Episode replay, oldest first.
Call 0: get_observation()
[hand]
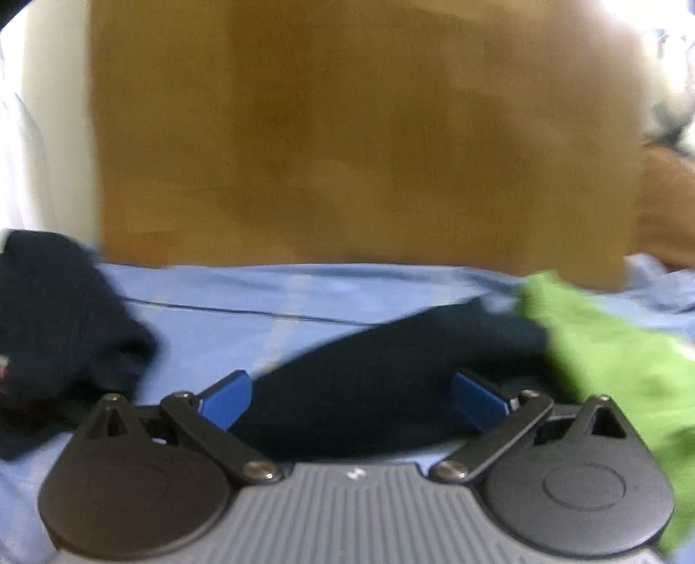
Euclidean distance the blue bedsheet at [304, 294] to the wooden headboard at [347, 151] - 169 millimeters
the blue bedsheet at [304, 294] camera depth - 337 millimeters
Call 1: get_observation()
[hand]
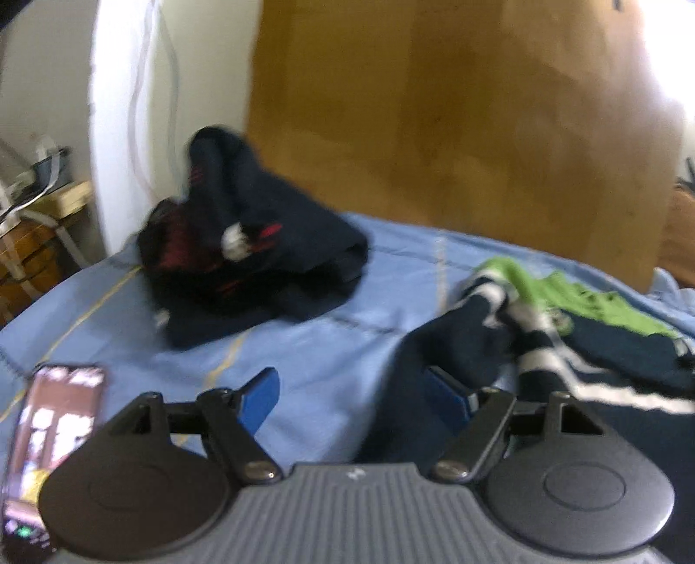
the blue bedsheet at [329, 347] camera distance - 246 millimeters
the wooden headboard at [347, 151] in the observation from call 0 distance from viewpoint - 341 millimeters
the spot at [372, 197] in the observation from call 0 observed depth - 371 millimeters
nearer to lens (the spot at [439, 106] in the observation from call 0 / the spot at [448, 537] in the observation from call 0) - The spot at [448, 537] in the observation from call 0
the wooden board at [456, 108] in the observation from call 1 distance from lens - 374 millimeters
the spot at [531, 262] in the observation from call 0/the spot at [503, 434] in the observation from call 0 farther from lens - The spot at [531, 262] in the observation from call 0
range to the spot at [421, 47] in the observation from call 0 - 271 millimeters
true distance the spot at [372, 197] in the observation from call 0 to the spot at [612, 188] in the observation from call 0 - 357 millimeters
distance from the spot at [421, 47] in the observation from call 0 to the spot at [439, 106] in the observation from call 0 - 74 millimeters
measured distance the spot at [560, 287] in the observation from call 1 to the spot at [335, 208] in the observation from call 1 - 335 millimeters
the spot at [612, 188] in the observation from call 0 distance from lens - 339 millimeters
